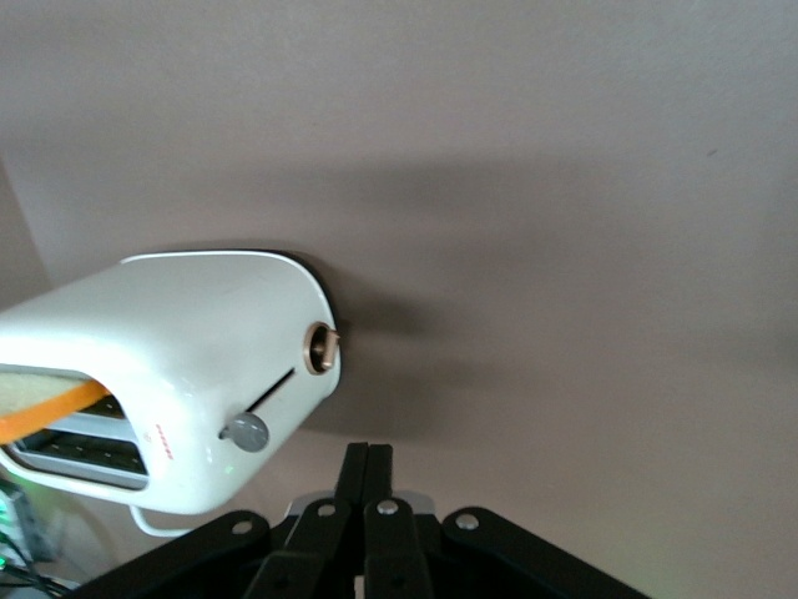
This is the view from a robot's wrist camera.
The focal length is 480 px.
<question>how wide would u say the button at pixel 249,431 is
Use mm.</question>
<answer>Somewhere near 25 millimeters.</answer>
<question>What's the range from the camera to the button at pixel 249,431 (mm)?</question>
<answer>Close to 261 millimeters.</answer>
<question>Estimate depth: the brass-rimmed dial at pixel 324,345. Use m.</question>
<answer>Approximately 0.354 meters.</answer>
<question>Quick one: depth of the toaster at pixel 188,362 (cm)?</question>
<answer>It's roughly 25.7 centimeters from the lens.</answer>
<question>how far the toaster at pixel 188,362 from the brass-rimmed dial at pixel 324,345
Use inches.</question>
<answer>Roughly 4.4 inches.</answer>
